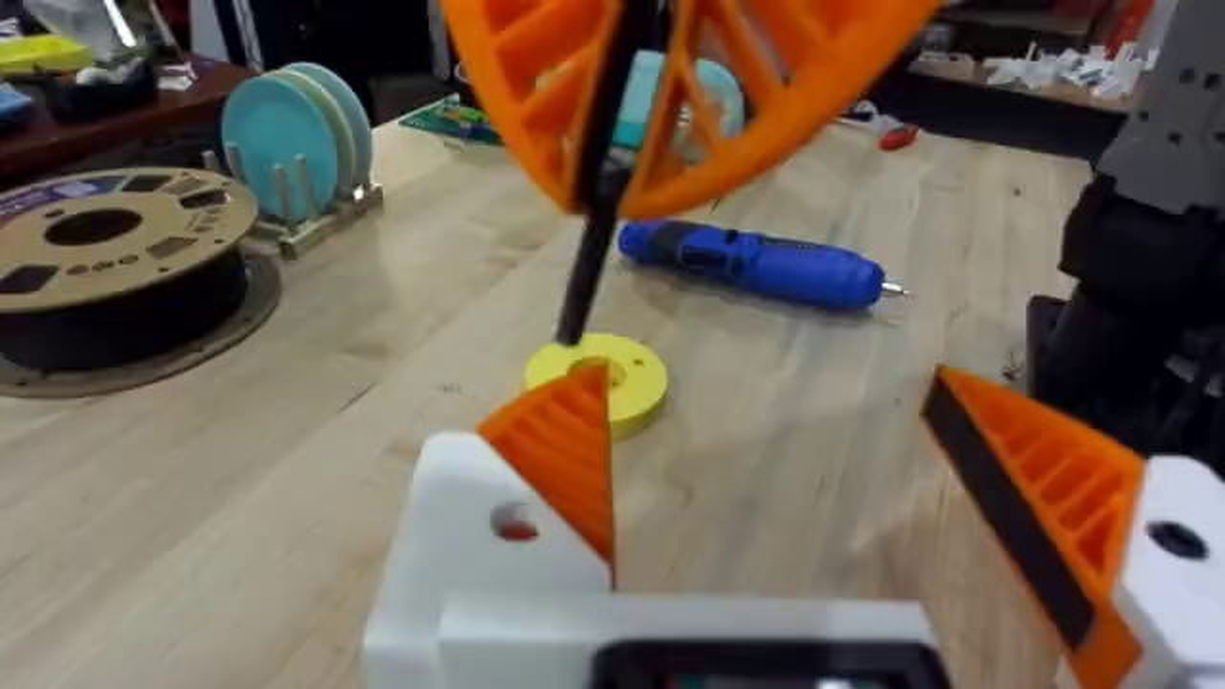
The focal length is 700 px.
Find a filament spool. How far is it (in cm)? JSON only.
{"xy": [106, 249], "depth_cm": 43.6}
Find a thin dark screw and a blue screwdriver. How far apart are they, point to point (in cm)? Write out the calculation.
Thin dark screw: at (590, 249), depth ≈ 10.5 cm
Blue screwdriver: at (757, 265), depth ≈ 52.4 cm
Offset across the image ≈ 12.6 cm
Depth offset = 52.4 - 10.5 = 41.9 cm
Straight-line distance = √(offset across the image² + depth offset²) = √(12.6² + 41.9²) = 43.8 cm
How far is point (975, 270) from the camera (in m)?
0.591
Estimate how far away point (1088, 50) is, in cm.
155.1
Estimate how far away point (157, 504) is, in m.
0.358
